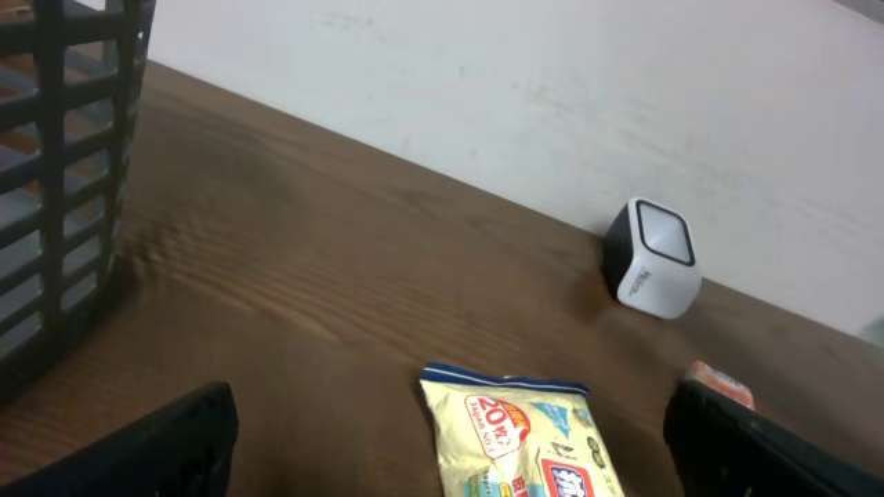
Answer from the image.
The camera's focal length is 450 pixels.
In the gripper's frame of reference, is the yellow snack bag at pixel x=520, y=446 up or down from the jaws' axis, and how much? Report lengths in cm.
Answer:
Down: 13.9cm
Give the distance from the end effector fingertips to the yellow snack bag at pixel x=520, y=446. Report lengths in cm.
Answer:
About 18.1cm
